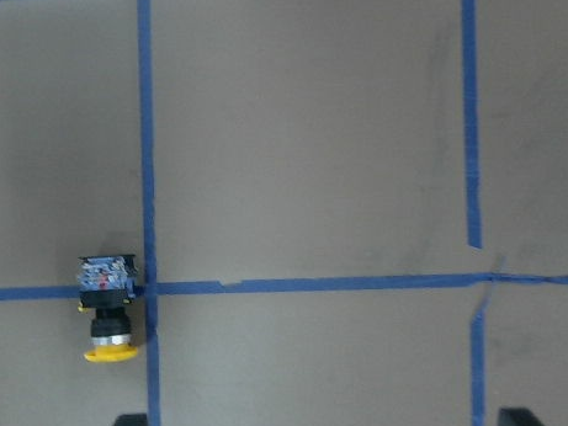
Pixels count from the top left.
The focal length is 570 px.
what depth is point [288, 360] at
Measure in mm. around 431 mm
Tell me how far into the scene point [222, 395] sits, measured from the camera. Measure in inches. around 17.1 in
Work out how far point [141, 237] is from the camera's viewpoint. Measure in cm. around 43.8 cm
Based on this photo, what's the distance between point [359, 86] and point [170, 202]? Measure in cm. around 16.6 cm
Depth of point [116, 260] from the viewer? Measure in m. around 0.412 m
